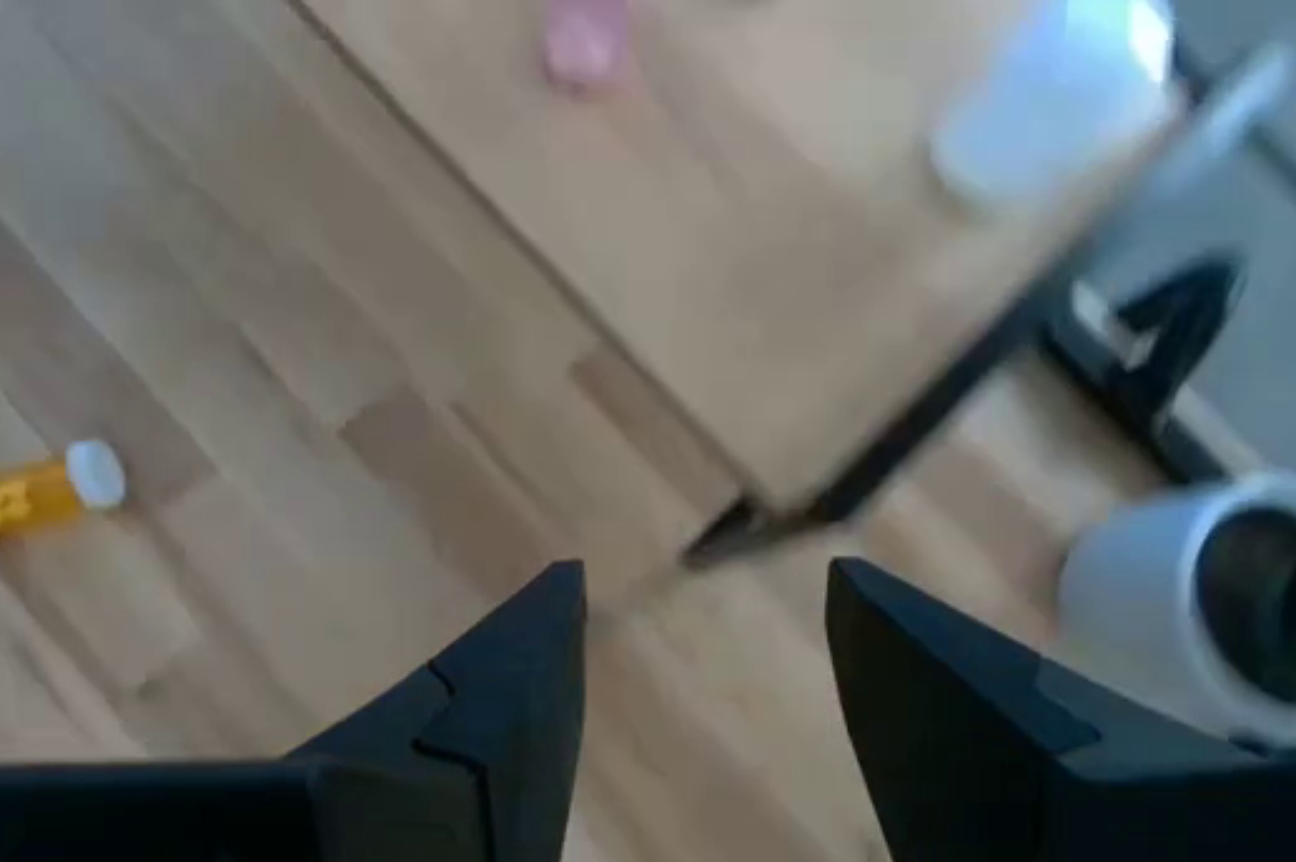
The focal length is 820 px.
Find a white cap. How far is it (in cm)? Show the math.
Position in the image: (94, 467)
Edge pixels: (80, 443), (113, 508)
Apparent size = √((113 − 80)² + (508 − 443)²) = 73 px
True size ≈ 2.8 cm
Distance = focal length × true size ÷ apparent size = 820 × 2.8 ÷ 73 = 31.5 cm
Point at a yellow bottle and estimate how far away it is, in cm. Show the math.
Position in the image: (33, 497)
Edge pixels: (15, 468), (31, 529)
Apparent size = √((31 − 15)² + (529 − 468)²) = 63 px
True size ≈ 2.4 cm
Distance = focal length × true size ÷ apparent size = 820 × 2.4 ÷ 63 = 31.2 cm
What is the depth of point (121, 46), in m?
0.371
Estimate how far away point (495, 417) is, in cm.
36.0
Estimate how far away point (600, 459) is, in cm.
36.3
